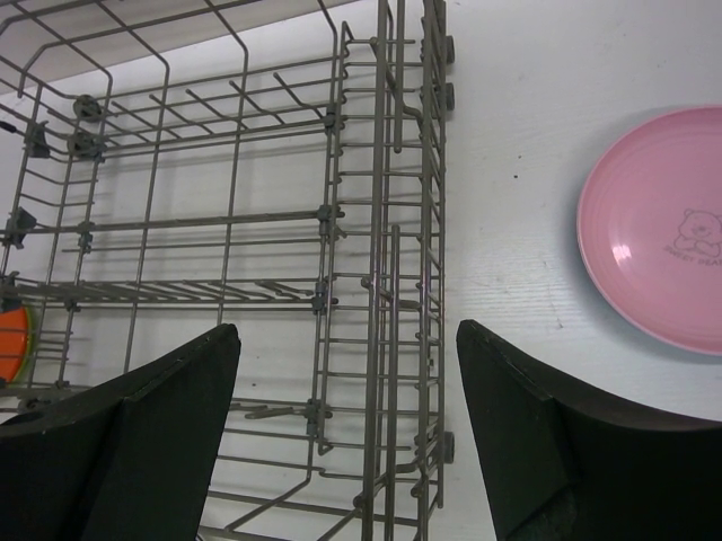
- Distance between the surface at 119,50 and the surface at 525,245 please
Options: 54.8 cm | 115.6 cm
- 54.8 cm
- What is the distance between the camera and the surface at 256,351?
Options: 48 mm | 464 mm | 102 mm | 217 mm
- 464 mm
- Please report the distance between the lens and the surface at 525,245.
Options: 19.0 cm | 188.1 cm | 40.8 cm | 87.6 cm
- 40.8 cm
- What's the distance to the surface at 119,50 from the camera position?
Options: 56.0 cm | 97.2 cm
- 56.0 cm
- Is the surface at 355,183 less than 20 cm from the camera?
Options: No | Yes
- No
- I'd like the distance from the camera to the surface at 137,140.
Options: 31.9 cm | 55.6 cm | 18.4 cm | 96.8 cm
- 55.6 cm
